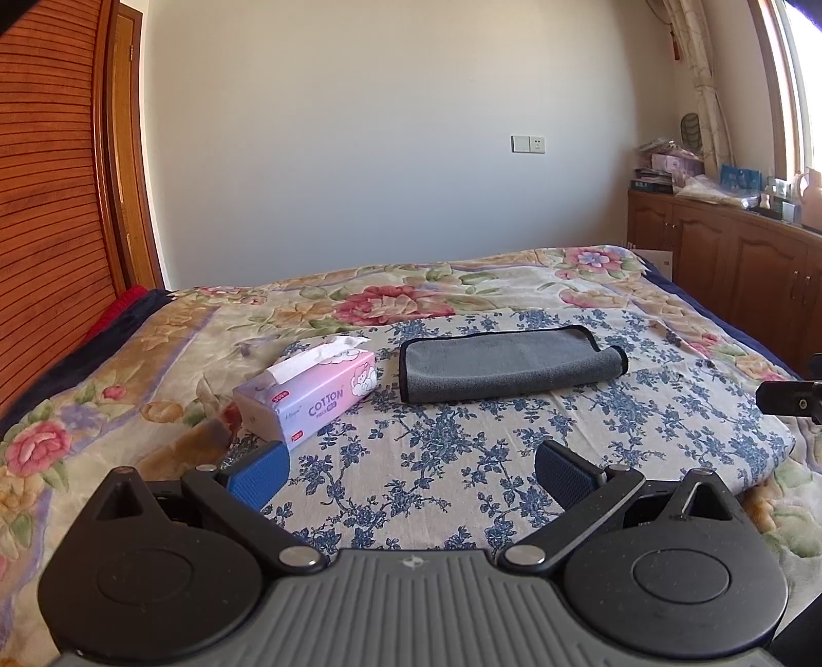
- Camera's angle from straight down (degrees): 69 degrees
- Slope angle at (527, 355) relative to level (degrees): 1 degree
